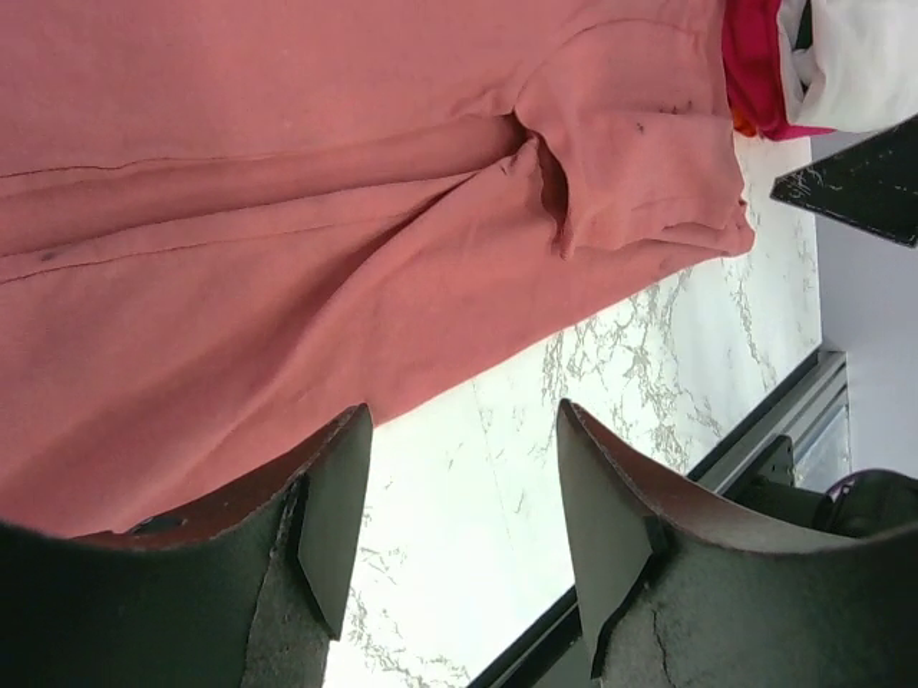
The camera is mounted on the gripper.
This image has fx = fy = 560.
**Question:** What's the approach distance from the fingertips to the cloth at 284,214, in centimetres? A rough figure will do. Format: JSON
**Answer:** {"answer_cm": 10}

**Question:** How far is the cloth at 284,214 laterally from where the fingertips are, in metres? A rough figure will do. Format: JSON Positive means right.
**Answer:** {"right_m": -0.07}

